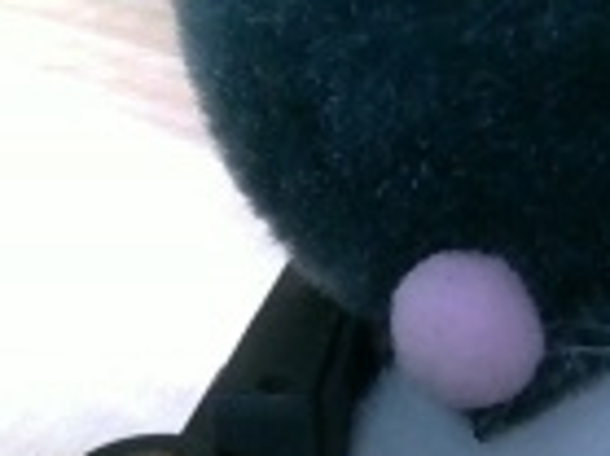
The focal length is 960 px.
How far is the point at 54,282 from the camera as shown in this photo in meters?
0.152

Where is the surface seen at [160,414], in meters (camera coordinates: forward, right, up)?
(0.150, -0.021, -0.028)

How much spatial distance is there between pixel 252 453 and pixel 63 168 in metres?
0.085

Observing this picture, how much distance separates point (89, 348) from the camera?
15.2cm

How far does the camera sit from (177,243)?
14.6 cm

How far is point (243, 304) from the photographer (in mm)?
145

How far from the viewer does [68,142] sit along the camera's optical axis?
0.149m

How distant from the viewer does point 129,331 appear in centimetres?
15.0

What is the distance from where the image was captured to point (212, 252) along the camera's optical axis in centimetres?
14.5

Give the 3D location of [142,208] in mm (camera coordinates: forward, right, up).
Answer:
(147, -23, 3)

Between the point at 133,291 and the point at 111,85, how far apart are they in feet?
0.099

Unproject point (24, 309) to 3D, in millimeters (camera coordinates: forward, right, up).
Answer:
(154, -41, -12)

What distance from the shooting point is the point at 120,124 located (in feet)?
0.480

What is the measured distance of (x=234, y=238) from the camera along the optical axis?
0.144 m
